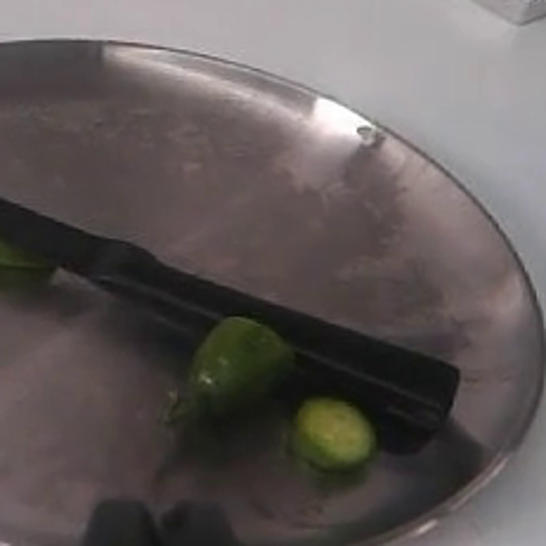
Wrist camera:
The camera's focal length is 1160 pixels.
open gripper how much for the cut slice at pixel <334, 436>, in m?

0.023 meters

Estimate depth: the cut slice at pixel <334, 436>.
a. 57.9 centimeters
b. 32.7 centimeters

b.

